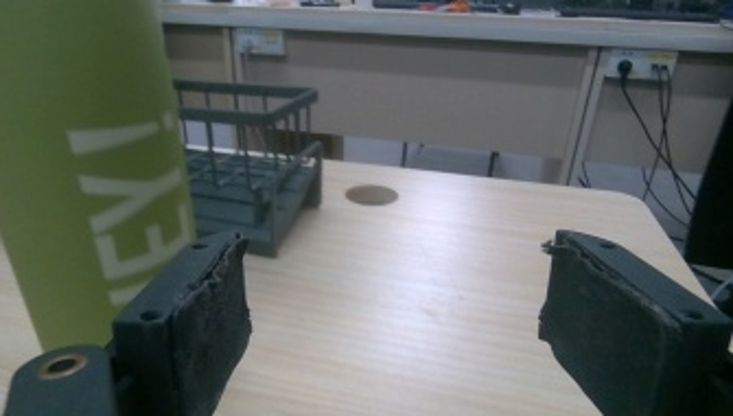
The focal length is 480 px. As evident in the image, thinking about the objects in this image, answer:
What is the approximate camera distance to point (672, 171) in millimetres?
1505

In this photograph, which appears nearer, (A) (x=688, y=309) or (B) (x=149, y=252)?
(A) (x=688, y=309)

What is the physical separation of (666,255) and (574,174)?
130.7 centimetres

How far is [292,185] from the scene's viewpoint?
381mm

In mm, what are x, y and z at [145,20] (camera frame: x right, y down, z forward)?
(-76, -64, 163)

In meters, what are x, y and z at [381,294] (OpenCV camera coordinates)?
(0.010, 0.056, 0.305)

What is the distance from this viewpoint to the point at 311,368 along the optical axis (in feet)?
0.789

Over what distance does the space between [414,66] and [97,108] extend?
1479mm

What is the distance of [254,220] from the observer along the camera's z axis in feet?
1.158

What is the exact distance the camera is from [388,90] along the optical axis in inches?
63.08

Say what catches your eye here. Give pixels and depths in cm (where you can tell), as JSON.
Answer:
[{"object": "bottle", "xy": [71, 152], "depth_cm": 15.0}, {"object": "rack", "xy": [248, 163]}]

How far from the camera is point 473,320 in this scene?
0.284 meters

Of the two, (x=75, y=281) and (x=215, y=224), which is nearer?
(x=75, y=281)

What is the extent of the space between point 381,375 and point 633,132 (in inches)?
60.59

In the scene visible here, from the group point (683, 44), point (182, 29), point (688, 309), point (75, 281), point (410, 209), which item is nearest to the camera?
point (688, 309)

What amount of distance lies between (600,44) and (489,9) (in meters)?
0.387

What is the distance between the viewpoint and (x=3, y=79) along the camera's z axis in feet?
0.462

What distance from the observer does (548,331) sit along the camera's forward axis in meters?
0.104
